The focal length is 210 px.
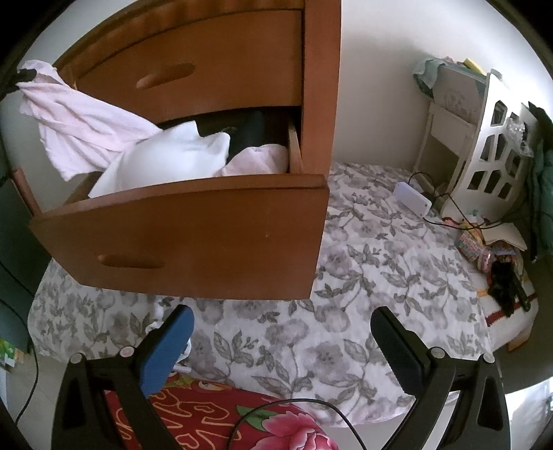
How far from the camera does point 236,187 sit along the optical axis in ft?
0.40

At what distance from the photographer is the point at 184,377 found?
21.1 cm

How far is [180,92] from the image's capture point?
0.21 m

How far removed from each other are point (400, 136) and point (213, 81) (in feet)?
2.09

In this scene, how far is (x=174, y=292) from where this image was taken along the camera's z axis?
0.22 metres

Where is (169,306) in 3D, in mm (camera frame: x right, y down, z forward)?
(-204, 117, 342)

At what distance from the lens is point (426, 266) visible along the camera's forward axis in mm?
384

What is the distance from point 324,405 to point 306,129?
39.2 centimetres

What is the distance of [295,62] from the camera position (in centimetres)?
19.5

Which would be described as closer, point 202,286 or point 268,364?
point 202,286

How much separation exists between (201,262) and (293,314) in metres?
0.21

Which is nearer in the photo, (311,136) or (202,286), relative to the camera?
(202,286)

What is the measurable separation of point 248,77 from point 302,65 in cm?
7.1

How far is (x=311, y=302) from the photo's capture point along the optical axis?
1.146 ft

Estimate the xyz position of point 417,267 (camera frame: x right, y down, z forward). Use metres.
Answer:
(0.295, 0.051, 0.384)

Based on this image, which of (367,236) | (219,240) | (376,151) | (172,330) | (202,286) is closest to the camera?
(172,330)

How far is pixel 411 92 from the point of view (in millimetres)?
449

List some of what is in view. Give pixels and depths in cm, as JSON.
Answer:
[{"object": "floral bedspread", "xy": [363, 277], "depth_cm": 37.6}]
